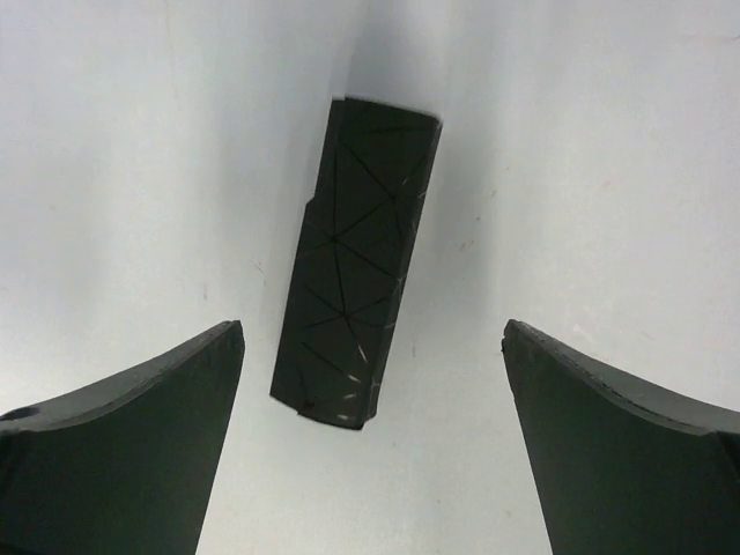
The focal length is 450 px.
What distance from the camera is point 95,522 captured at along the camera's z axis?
0.243ft

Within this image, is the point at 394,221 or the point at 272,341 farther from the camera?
the point at 272,341

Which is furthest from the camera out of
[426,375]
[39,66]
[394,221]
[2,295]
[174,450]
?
[2,295]

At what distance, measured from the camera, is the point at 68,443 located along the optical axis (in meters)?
0.066

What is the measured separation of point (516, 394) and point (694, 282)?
0.480 feet

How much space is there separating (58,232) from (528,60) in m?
0.302

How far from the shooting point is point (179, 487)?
0.103 meters

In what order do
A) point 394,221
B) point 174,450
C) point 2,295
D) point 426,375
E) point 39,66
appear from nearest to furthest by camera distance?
point 174,450, point 394,221, point 426,375, point 39,66, point 2,295

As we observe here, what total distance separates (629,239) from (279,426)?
22.5cm

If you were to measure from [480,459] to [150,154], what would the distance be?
0.266 metres

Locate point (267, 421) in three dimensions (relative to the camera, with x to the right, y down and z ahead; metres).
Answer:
(-0.067, 0.088, 0.281)

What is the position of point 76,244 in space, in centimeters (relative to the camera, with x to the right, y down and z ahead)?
(-19.4, -2.3, 29.1)

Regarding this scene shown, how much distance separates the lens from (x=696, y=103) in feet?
0.693

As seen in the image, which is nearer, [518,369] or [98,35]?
[518,369]

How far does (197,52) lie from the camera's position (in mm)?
257

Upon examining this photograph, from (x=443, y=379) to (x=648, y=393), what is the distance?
17.3 cm

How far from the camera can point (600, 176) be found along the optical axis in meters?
0.224

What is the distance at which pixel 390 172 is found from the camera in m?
0.213

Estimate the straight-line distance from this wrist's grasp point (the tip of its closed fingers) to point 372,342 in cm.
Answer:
8.0

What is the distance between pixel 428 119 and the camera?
213 millimetres

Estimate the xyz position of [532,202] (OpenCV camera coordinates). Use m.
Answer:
(0.081, -0.040, 0.232)

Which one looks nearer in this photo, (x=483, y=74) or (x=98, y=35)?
(x=483, y=74)

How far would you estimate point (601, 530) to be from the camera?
86 millimetres

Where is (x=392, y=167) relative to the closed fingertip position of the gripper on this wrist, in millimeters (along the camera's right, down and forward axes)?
(9, -70, 64)

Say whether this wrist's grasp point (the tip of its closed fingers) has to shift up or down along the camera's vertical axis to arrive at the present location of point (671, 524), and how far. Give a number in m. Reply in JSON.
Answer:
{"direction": "down", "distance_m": 0.021}

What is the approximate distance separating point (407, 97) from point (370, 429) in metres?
0.188

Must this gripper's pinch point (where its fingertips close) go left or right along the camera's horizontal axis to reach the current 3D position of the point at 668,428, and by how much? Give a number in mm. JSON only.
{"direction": "right", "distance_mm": 44}
